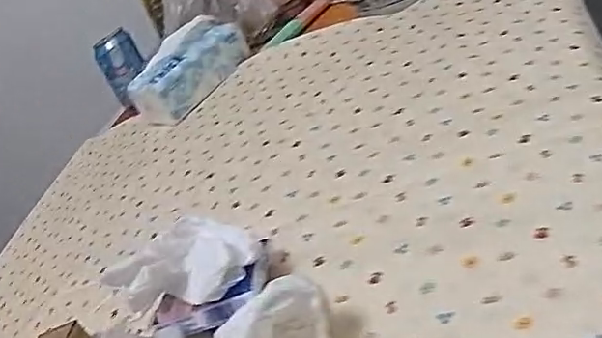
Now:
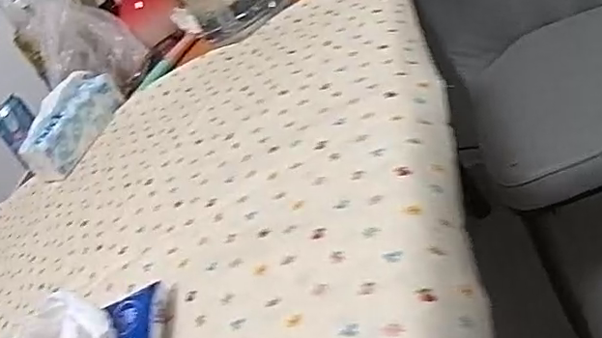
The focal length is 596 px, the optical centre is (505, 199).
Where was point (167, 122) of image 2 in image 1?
[310, 84]
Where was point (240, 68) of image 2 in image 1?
[396, 41]
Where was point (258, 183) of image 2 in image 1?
[449, 167]
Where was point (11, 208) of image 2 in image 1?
[105, 145]
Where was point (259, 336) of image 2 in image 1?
[477, 334]
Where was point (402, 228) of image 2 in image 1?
out of view
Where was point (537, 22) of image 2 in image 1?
out of view
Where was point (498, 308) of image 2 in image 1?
hidden
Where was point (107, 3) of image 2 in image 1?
out of view
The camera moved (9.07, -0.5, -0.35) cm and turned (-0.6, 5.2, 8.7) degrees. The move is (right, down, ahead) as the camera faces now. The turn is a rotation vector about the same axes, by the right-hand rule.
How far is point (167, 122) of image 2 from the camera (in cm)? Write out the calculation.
Match in image 1: (310, 84)
Lens distortion: too large to triangulate
Depth by eye ≈ 53.6 cm
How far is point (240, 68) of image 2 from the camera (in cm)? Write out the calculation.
Match in image 1: (396, 41)
Lens distortion: too large to triangulate
Depth by eye ≈ 55.6 cm
